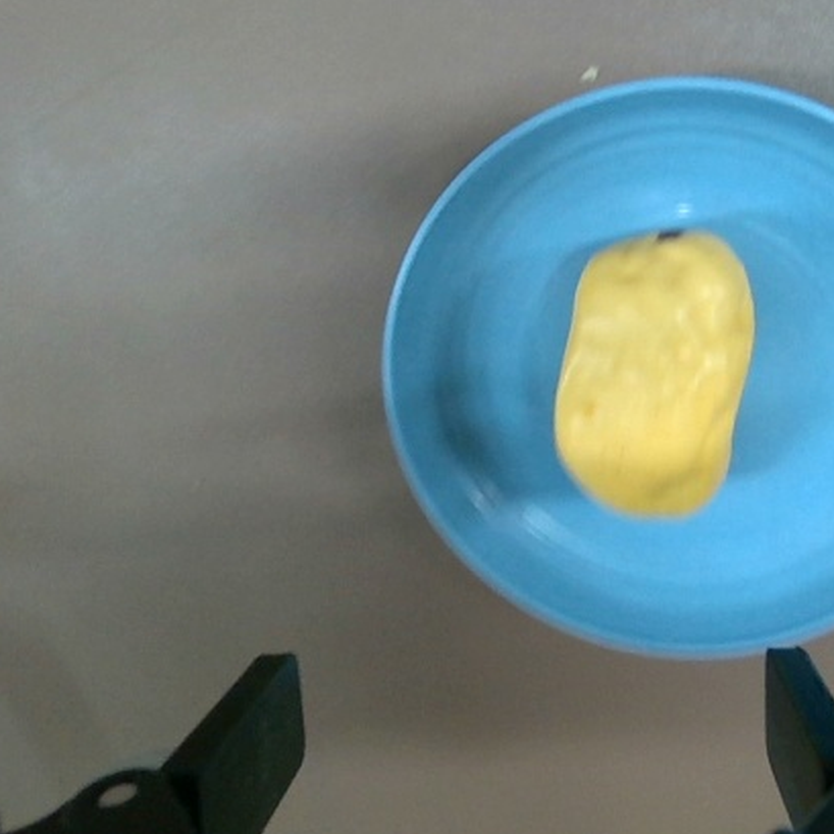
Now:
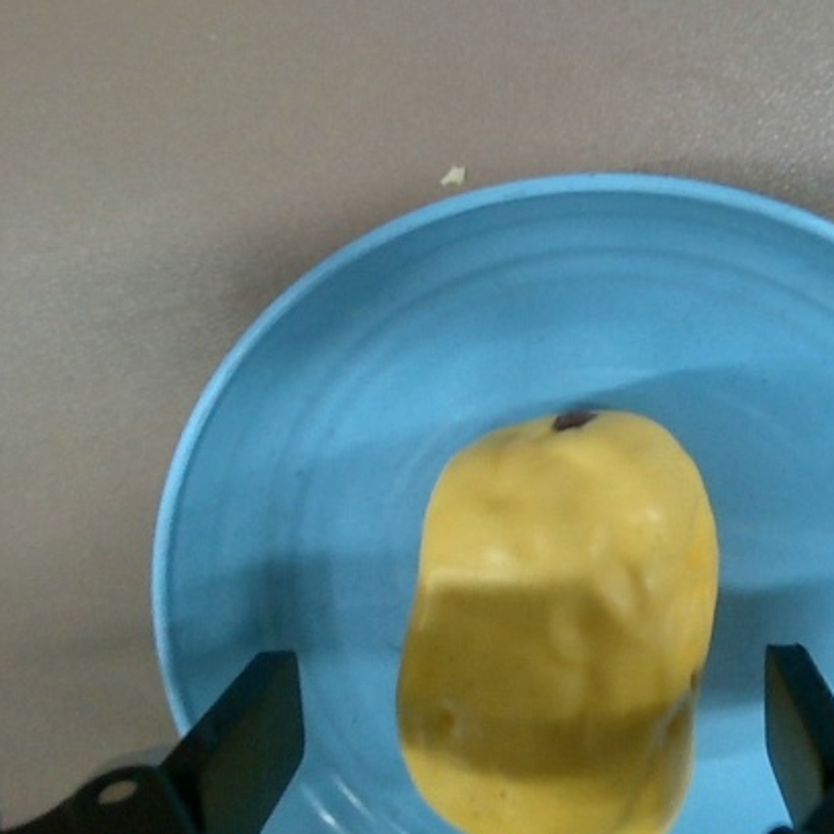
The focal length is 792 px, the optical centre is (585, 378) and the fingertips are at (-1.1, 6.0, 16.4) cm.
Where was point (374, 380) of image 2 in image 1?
[529, 212]
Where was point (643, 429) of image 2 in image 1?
[714, 240]
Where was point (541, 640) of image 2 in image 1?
[650, 360]
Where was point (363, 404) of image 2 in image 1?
[522, 228]
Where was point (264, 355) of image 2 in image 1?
[466, 193]
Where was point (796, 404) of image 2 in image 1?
[809, 236]
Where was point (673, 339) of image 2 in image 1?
[733, 190]
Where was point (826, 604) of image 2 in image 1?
[819, 372]
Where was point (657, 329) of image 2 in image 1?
[722, 183]
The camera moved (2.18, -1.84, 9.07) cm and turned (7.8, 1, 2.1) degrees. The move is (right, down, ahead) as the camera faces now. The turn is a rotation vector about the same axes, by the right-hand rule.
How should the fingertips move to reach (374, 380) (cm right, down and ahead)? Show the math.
Match in image 1: (529, 212)
Lens distortion: small
With the camera's turn undone = (529, 212) rotated by (-7.8, -1, -2.1) degrees = (512, 324)
Shift in x = 512 - 374 = 138 px
Pixels from centre = 512 - 585 = -73 px
Depth = (focal length * move right - pixels from centre * move ahead) / shift = (792 * 2.18 - (-73) * 9.07) / 138 = (1726.56 - (-662.11)) / 138 = 2388.67 / 138 = 17.3 cm
Right of the camera = (x - centre x) * depth / focal length = (374 - 585) * 17.3 / 792 = -4.6 cm
Down from the camera = (y - centre y) * depth / focal length = (380 - 378) * 17.3 / 792 = 0.0 cm
From the fingertips = (right, down, depth) - fingertips = (-4.6, 0.0, 17.3) - (-1.1, 6.0, 16.4) = (-3.5, -6.0, 0.9) cm
Between the fingers? no
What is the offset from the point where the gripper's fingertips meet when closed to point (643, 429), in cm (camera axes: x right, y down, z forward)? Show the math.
Match in image 1: (714, 240)
Lens distortion: small
With the camera's turn undone = (714, 240) rotated by (-7.8, -1, -2.1) degrees = (695, 345)
Shift in y = 345 - 429 = -84 px
Pixels from centre = 345 - 378 = -33 px
Depth = (focal length * move down - pixels from centre * move ahead) / shift = (792 * (-1.84) - (-33) * 9.07) / (-84) = (-1457.28 - (-299.31)) / (-84) = -1157.97 / (-84) = 13.8 cm
Right of the camera = (x - centre x) * depth / focal length = (643 - 585) * 13.8 / 792 = 1.0 cm
Down from the camera = (y - centre y) * depth / focal length = (429 - 378) * 13.8 / 792 = 0.9 cm
From the fingertips = (right, down, depth) - fingertips = (1.0, 0.9, 13.8) - (-1.1, 6.0, 16.4) = (2.1, -5.1, -2.6) cm
Between the fingers? no
